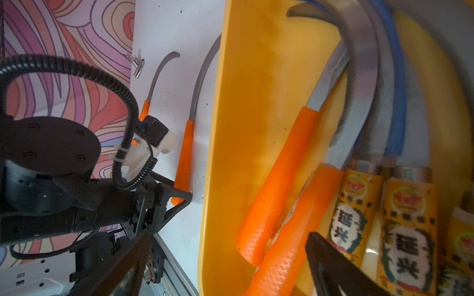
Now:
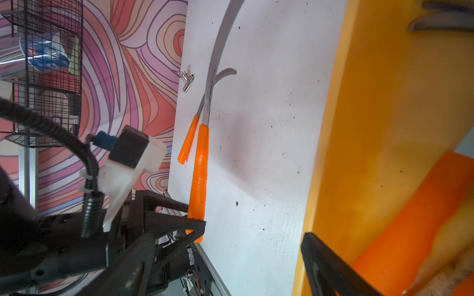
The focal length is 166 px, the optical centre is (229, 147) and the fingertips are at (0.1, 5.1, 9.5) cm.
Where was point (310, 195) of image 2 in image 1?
[209, 144]
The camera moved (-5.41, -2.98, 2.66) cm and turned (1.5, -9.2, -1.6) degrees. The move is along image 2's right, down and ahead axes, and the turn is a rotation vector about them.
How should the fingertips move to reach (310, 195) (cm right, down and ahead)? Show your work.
Match in image 1: (209, 144)
Lens distortion: small
With the camera's turn undone = (209, 144) rotated by (-1.5, 9.2, 1.6) degrees = (236, 148)
Shift in x = 236 - 310 = -74 px
Pixels from centre = 236 - 229 = 7 px
Depth = (focal length * move right - pixels from centre * move ahead) / shift = (166 * (-5.41) - 7 * 2.66) / (-74) = (-898.06 - 18.62) / (-74) = -916.68 / (-74) = 12.4 cm
Right of the camera: about 6.0 cm
Down from the camera: about 3.3 cm
Offset = (right, down, depth) - fingertips = (6.0, 3.3, 12.4) - (0.1, 5.1, 9.5) = (5.9, -1.8, 2.9) cm
Between the fingers? no
